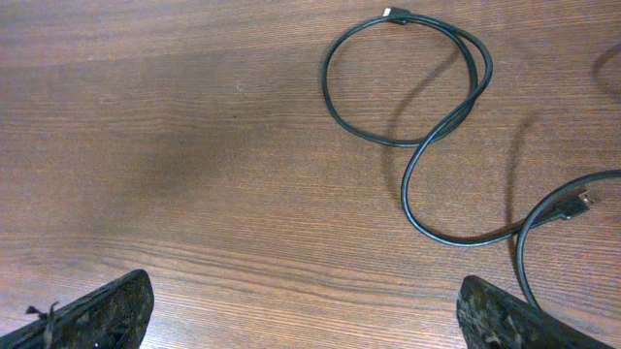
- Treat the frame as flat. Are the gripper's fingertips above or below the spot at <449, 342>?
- above
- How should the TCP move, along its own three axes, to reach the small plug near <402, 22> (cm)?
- right 10.0 cm; up 8.0 cm; forward 30.5 cm
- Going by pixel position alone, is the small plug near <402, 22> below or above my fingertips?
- above
